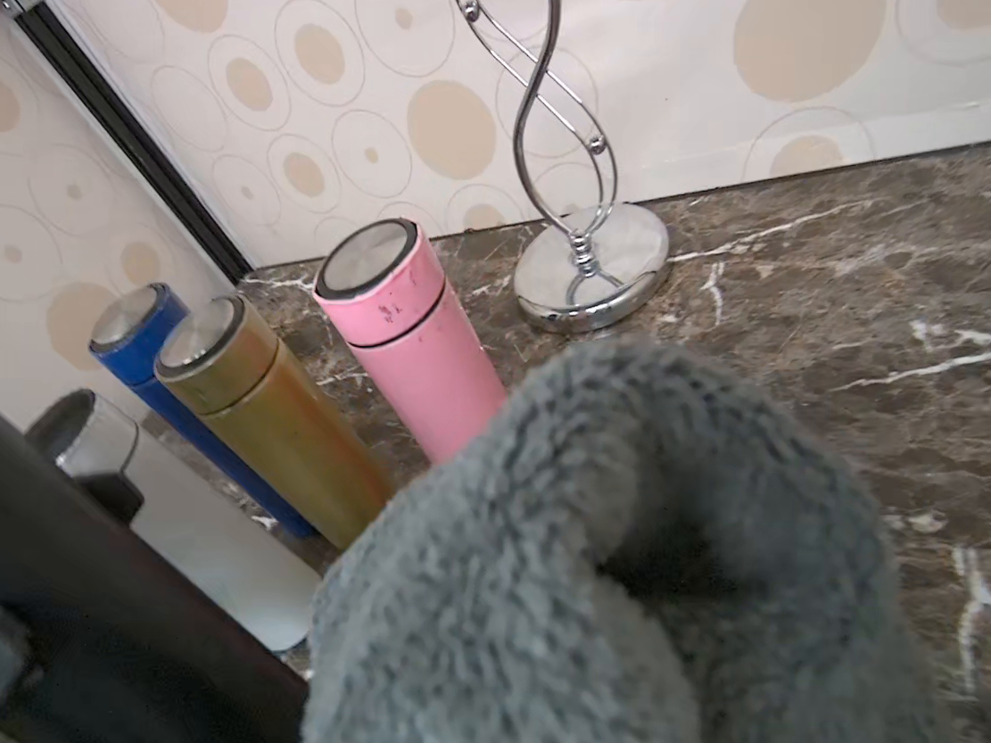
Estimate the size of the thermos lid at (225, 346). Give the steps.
True span ≈ 5.9 cm
Edge pixels: (174, 394), (259, 315)
Span in the image = √((259 - 174)² + (394 - 315)²) = 116 px
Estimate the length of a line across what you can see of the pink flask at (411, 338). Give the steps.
True span ≈ 5.8 cm
Edge pixels: (366, 370), (460, 305)
Span in the image = √((460 - 366)² + (370 - 305)²) = 114 px
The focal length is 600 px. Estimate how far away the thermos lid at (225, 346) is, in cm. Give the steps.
Depth = focal length × true span / span in the image = 600 × 5.9 / 116 = 30.5 cm
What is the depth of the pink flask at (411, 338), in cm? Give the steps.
Depth = focal length × true span / span in the image = 600 × 5.8 / 114 = 30.5 cm
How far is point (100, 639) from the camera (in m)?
0.179
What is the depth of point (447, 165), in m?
0.685
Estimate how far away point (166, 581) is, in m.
0.203
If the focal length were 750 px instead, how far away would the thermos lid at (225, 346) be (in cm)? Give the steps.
Depth = focal length × true span / span in the image = 750 × 5.9 / 116 = 38.1 cm
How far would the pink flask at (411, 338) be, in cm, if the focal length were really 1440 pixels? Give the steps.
Depth = focal length × true span / span in the image = 1440 × 5.8 / 114 = 73.3 cm
